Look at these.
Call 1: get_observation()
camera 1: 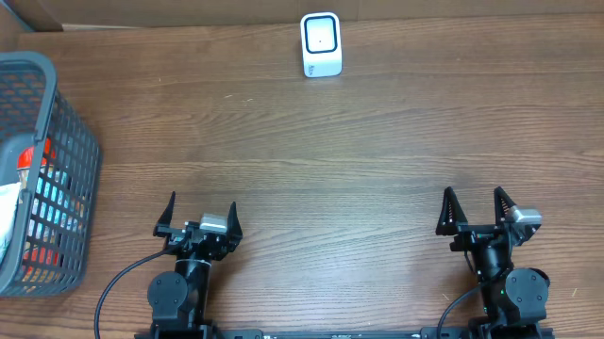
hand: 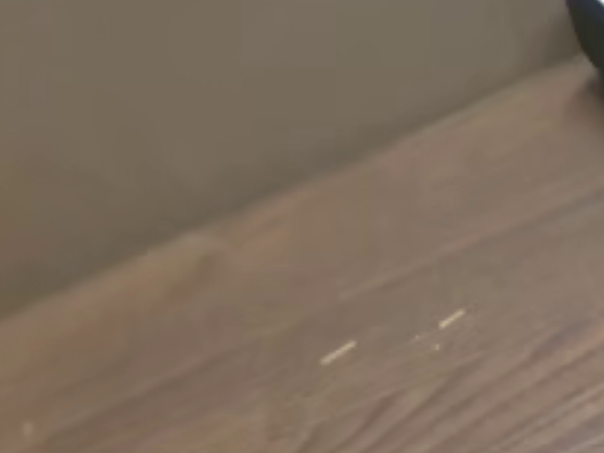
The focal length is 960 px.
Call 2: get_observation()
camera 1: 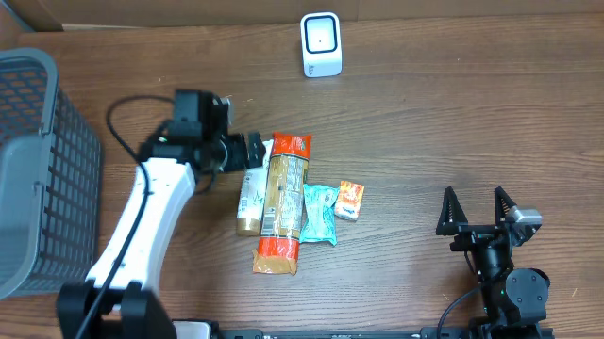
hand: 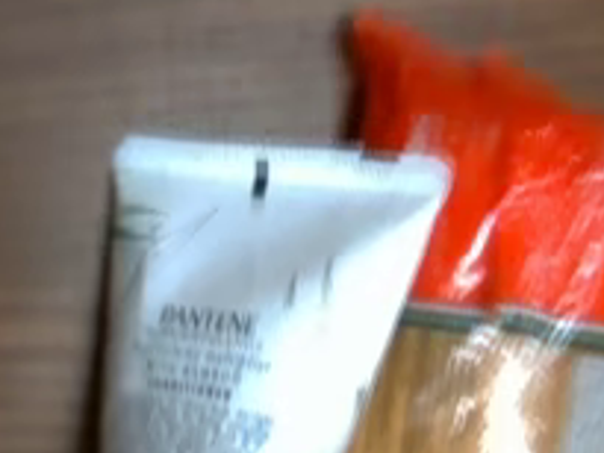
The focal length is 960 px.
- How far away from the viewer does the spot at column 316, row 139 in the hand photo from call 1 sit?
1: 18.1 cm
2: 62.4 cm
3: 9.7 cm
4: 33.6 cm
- 2
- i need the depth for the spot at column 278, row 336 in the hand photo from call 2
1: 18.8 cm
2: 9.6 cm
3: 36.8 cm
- 1
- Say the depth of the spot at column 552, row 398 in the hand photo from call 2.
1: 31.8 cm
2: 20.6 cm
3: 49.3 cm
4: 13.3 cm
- 2
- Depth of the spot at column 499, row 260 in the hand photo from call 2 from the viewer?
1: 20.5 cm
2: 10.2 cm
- 1
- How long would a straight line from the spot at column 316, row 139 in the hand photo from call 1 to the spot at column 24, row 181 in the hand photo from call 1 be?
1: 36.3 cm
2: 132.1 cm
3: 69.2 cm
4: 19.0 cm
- 4
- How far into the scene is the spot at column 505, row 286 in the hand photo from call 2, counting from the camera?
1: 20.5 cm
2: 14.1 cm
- 1
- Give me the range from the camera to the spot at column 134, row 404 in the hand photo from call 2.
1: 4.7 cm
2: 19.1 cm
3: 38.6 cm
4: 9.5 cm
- 2
